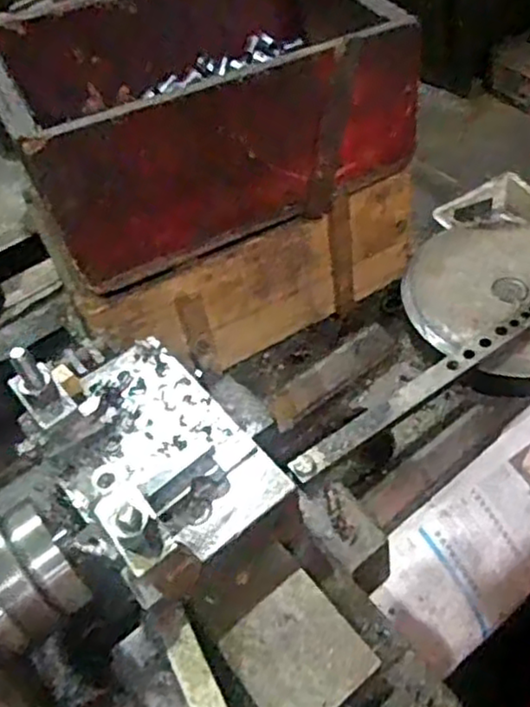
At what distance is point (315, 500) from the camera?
49.8 centimetres

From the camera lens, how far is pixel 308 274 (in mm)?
736

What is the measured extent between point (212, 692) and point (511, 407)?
0.308m

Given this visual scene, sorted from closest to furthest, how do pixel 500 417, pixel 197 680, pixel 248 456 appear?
pixel 197 680, pixel 248 456, pixel 500 417

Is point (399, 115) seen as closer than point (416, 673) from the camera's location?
No

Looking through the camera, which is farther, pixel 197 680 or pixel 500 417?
pixel 500 417

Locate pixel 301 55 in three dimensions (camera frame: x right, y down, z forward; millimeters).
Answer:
(31, -243, 548)

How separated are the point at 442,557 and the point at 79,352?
1.116 ft

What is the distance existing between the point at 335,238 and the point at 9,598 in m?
0.461

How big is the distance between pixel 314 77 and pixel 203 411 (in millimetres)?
288

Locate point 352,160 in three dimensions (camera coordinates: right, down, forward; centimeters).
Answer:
(8.5, -18.7, 65.3)

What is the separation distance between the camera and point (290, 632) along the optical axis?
0.429m

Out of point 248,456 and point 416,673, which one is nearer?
point 416,673

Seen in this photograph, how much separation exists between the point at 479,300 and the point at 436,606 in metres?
0.257

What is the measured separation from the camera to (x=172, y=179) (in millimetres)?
578

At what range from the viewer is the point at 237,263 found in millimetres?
673

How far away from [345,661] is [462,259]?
367mm

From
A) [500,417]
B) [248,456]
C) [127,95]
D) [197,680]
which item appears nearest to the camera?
[197,680]

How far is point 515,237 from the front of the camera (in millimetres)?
633

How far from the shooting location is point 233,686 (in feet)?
1.380

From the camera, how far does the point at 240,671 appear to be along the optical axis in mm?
425

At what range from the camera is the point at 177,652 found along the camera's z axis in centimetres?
41.6

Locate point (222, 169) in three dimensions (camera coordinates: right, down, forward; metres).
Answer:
(-0.035, -0.160, 0.593)
